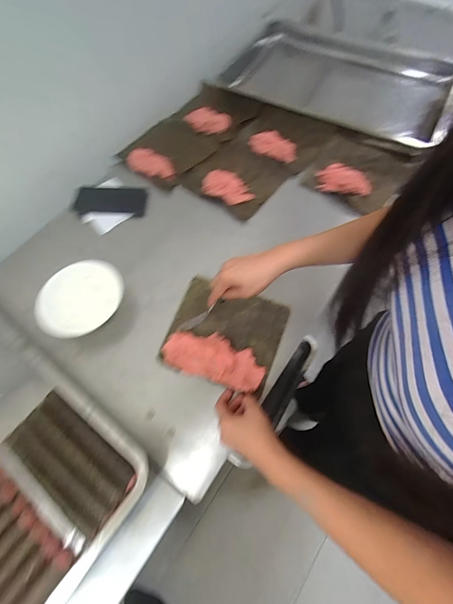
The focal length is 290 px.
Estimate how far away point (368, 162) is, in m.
0.663
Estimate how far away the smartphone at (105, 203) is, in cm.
67.7
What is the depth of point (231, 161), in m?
0.679
